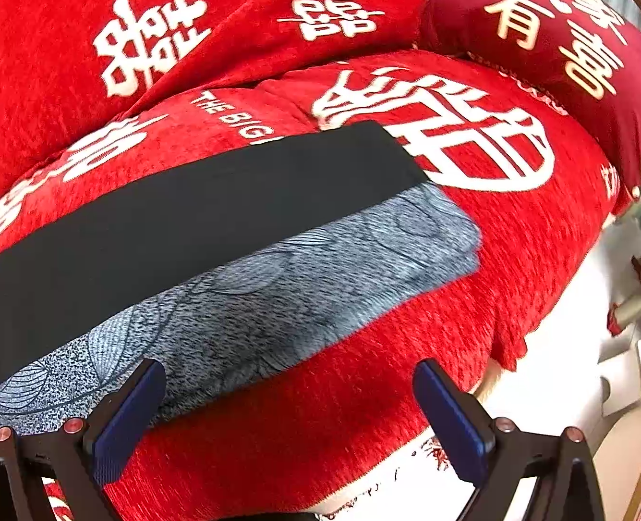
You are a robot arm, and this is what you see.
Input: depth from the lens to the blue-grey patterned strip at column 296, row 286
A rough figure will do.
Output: 14 cm
